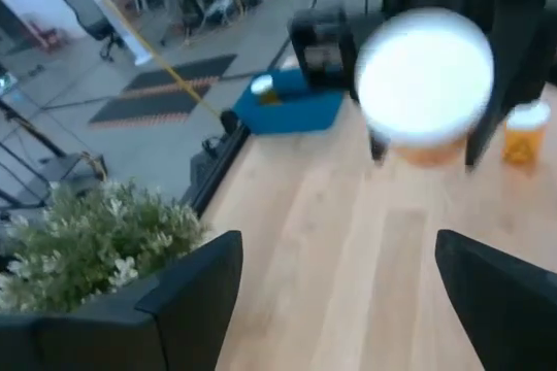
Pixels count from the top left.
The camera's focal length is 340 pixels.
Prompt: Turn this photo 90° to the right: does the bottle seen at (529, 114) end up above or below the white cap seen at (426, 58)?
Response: Below.

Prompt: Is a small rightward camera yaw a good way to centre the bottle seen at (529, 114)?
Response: Yes.

